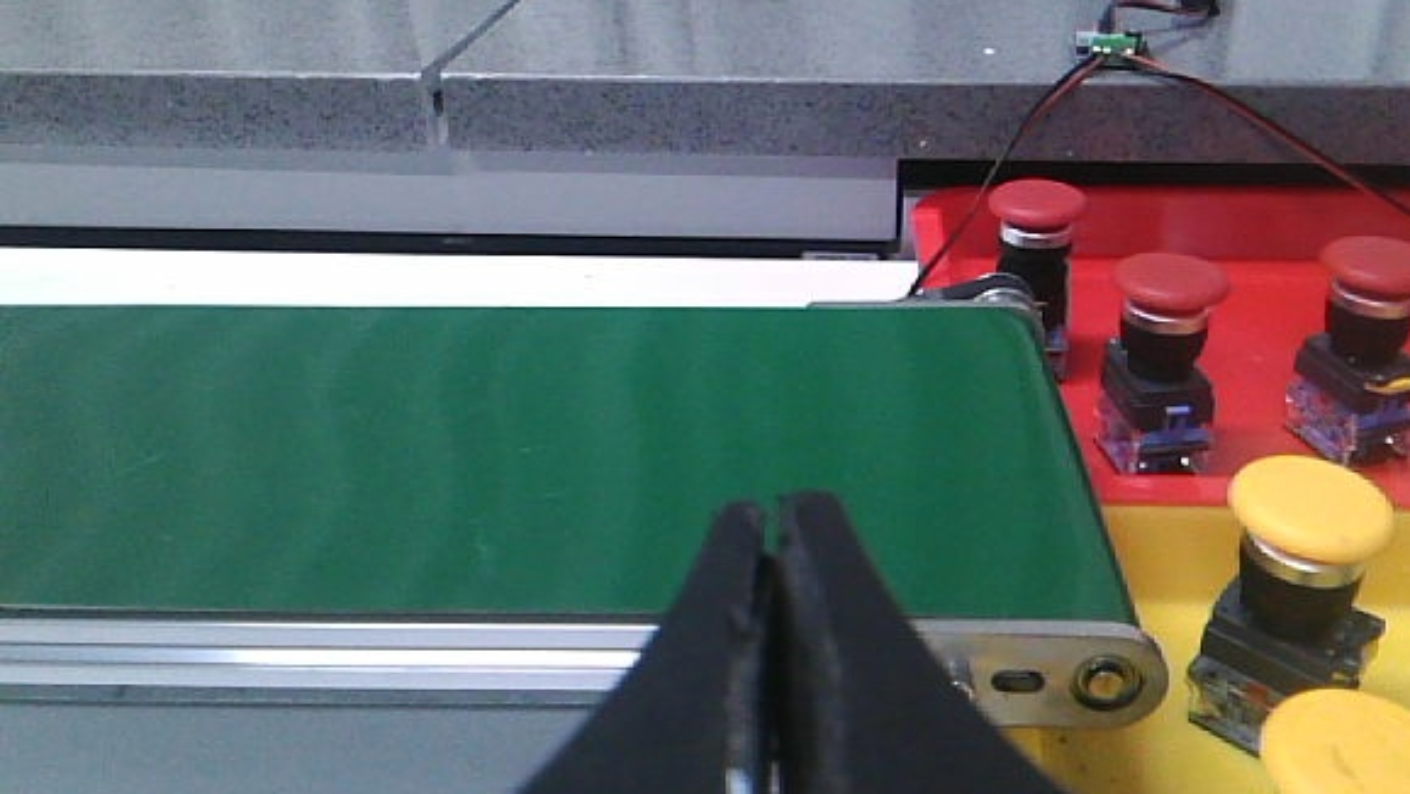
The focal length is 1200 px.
- Looking at this image, is the red button located at [1160, 281] too wide for a gripper whose fingers open to 10 mm?
= Yes
- What vertical direction in the picture is the red button located at [1160, 281] from the yellow button located at [1311, 510], up or down?
= up
- Would moving the red button located at [1160, 281] left or right bring it to the horizontal centre of the image?
= left
